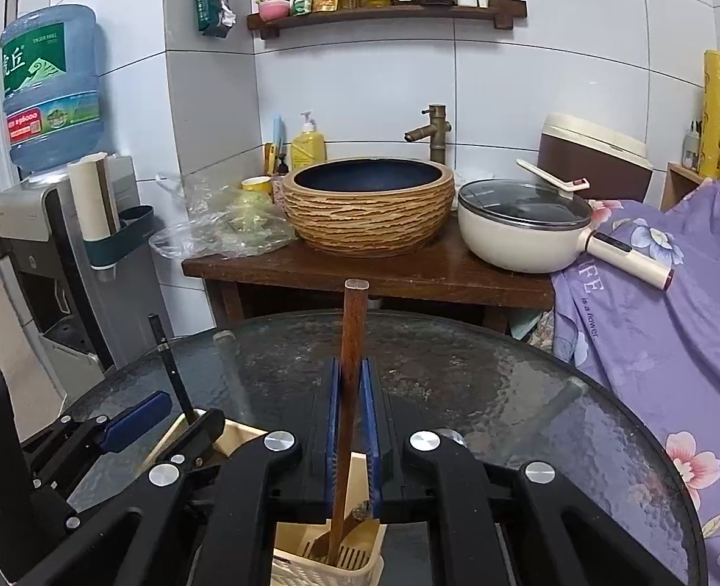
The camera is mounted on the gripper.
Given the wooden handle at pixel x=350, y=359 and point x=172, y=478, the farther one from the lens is the wooden handle at pixel x=350, y=359.
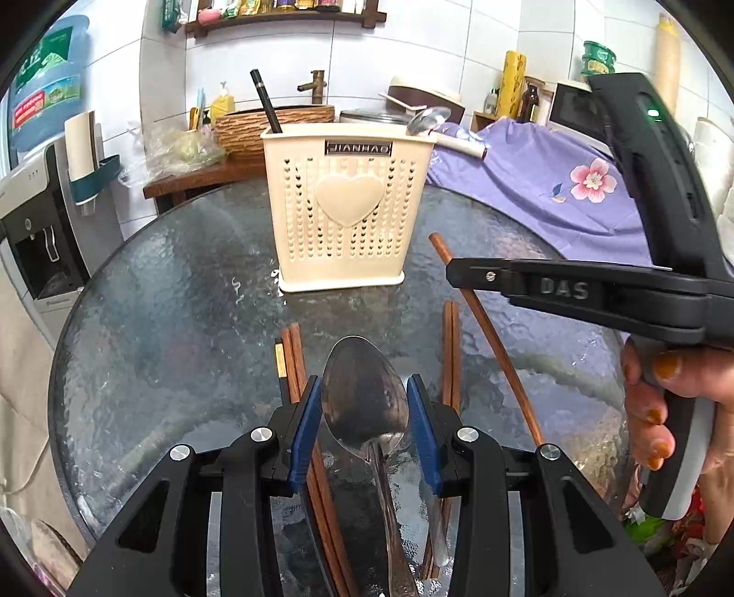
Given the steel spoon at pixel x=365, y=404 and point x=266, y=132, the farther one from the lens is point x=266, y=132.
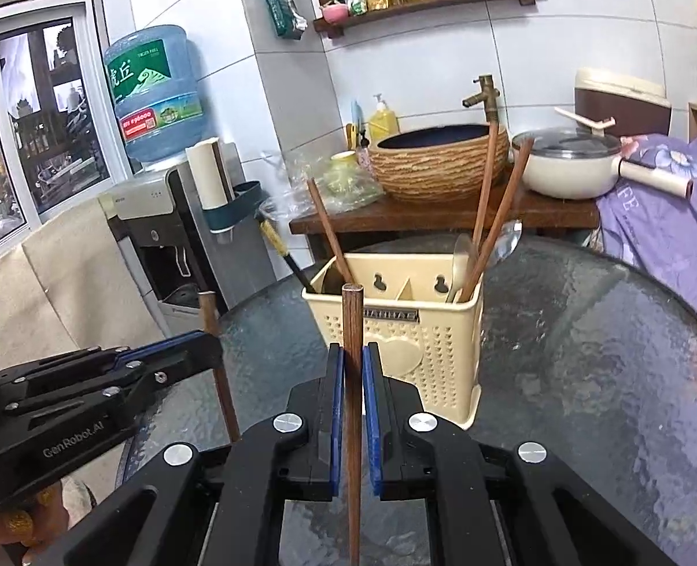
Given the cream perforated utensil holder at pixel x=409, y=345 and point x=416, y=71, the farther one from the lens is point x=416, y=71.
